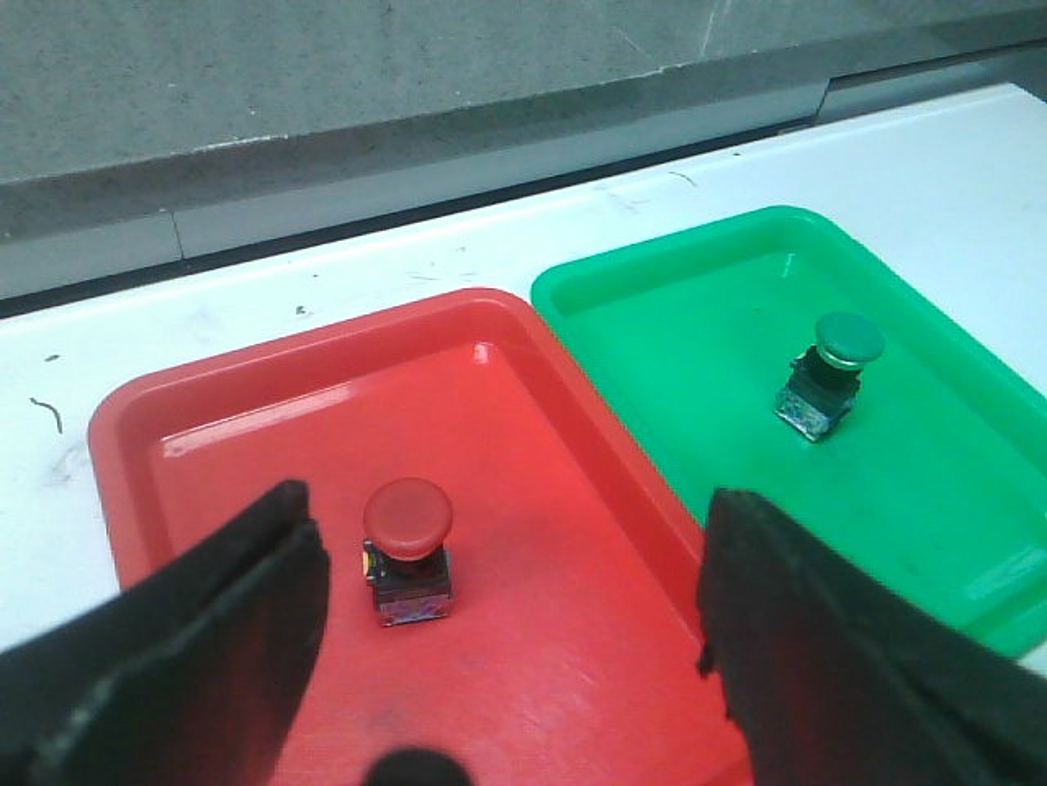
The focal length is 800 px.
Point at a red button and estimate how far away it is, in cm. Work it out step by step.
Location: (409, 511)
Endpoints: (379, 548), (439, 487)
Span in the image = sqrt((439 - 379)^2 + (548 - 487)^2) = 86 px
Actual span: about 3.6 cm
Depth = focal length * actual span / span in the image = 800 * 3.6 / 86 = 33.5 cm
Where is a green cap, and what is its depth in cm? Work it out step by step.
Location: (853, 343)
Endpoints: (817, 341), (884, 341)
Span in the image = 884 - 817 = 67 px
Actual span: about 3.6 cm
Depth = focal length * actual span / span in the image = 800 * 3.6 / 67 = 43.0 cm
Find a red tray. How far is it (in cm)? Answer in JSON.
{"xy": [558, 678], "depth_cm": 37.6}
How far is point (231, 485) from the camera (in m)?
0.43
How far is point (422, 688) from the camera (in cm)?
36.7
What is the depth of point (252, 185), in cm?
52.3
